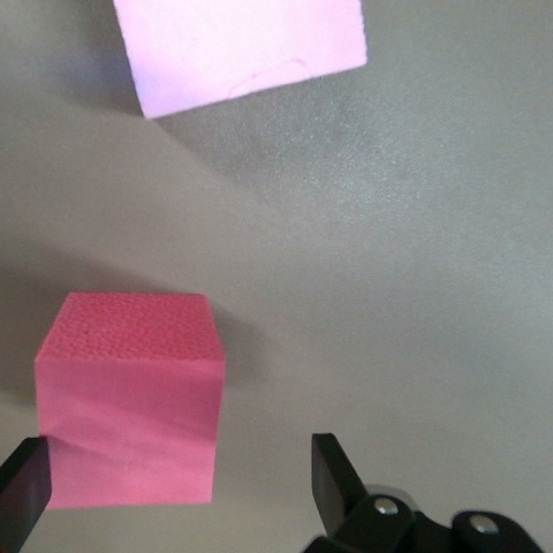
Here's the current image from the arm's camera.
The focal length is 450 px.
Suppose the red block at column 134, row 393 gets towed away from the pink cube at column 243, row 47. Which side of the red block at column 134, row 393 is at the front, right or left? left
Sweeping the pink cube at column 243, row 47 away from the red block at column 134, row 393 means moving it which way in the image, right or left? right
